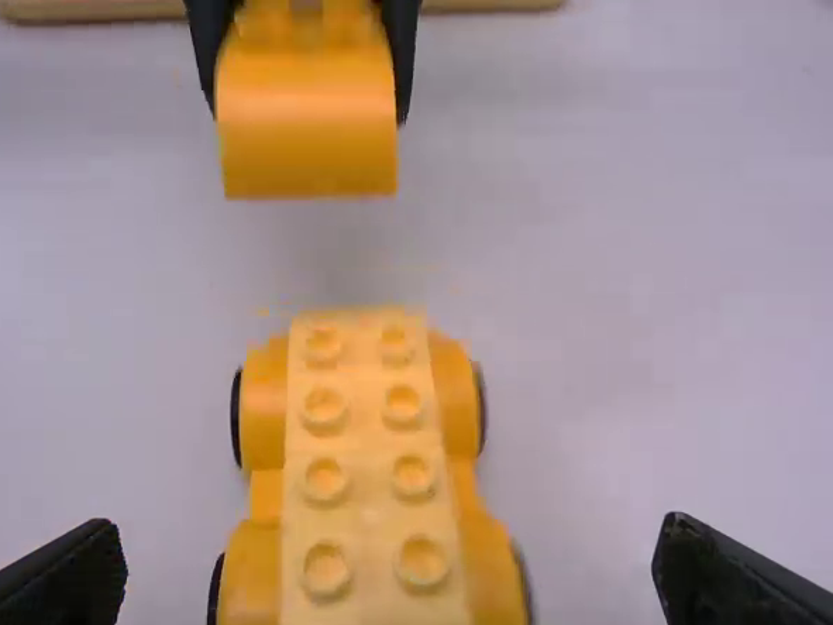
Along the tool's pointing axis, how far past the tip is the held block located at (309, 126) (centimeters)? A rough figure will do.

4

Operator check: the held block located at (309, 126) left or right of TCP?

left

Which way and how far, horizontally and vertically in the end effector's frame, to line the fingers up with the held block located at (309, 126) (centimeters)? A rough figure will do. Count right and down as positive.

[-1, -6]

